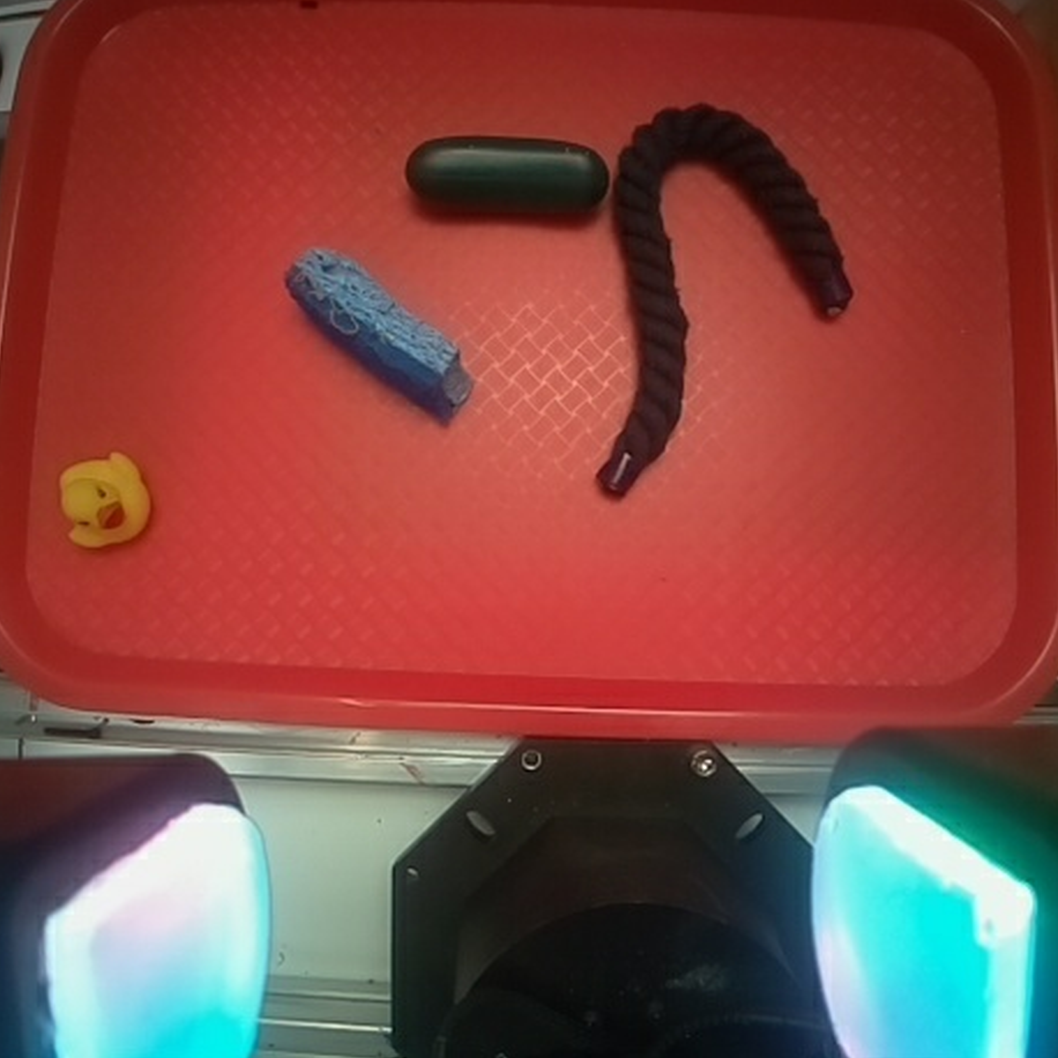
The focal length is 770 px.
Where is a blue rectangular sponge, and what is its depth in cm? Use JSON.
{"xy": [373, 331], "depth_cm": 26.1}
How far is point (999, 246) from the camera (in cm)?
28.4
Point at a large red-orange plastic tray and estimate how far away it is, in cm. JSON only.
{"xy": [511, 650], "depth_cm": 27.8}
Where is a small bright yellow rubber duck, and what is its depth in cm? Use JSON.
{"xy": [107, 502], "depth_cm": 26.3}
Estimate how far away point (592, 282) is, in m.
0.287
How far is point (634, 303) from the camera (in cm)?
28.3
